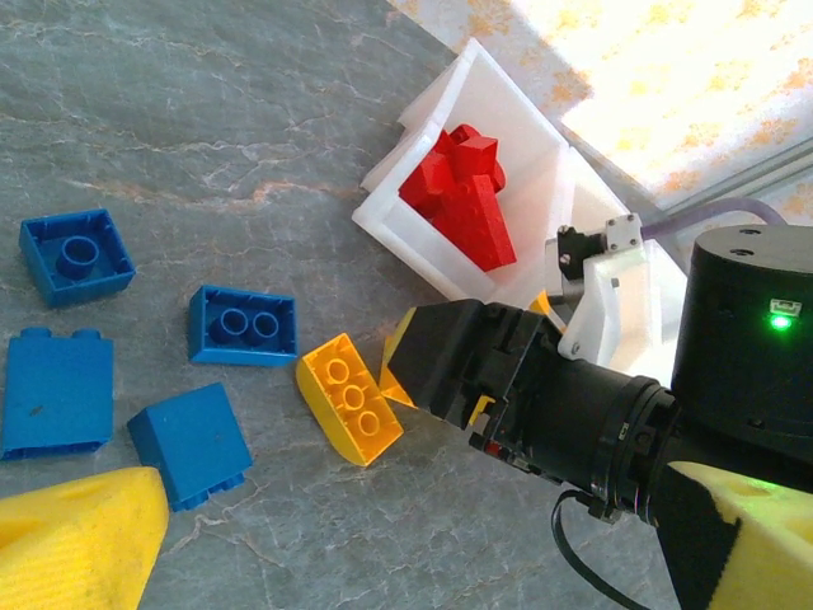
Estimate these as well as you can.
[request] How long does the curved yellow brick near 339,390 measure from end to end (cm)?
[reply] About 6.4 cm.
[request] Compare the depth of the blue brick near 74,253 and the curved yellow brick near 339,390. Which is farther?
[reply] The curved yellow brick.
[request] Looking at the picture, what's the actual width of the curved yellow brick near 339,390 (cm)?
[reply] About 3.6 cm.
